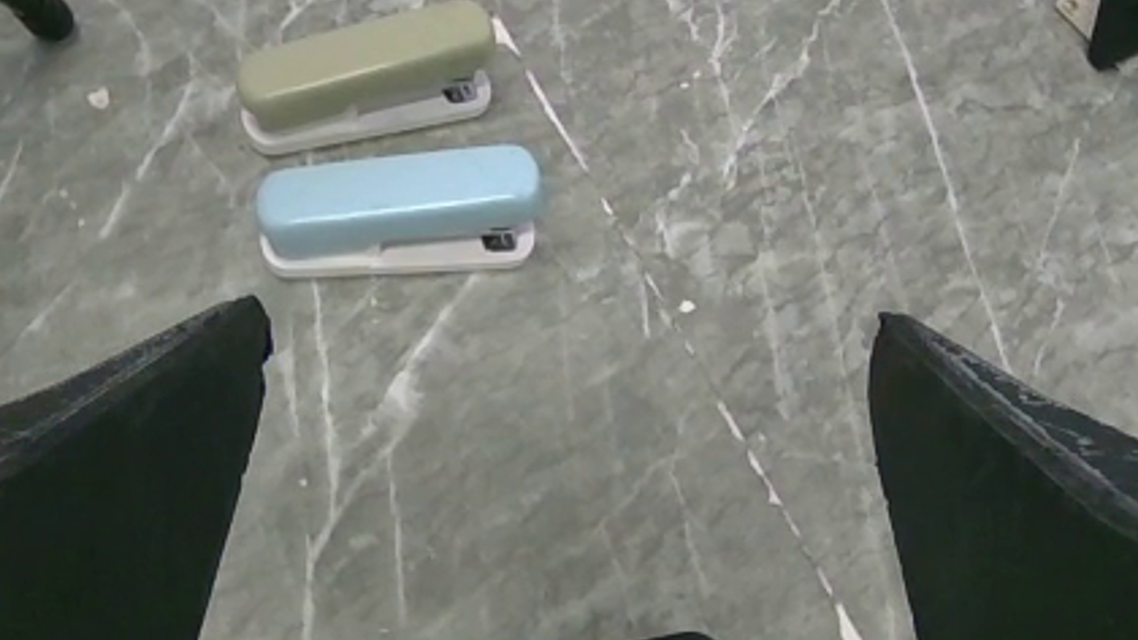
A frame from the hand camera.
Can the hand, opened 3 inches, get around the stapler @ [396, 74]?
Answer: Yes.
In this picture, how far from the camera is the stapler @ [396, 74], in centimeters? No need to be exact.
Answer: 43 centimeters.
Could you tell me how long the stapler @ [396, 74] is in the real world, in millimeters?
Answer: 101 millimeters.
